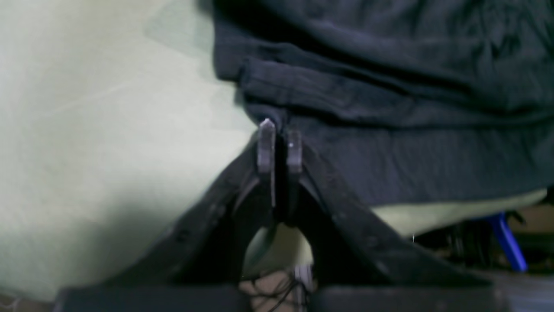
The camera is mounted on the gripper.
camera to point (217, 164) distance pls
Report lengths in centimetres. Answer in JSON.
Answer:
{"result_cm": 11.1}
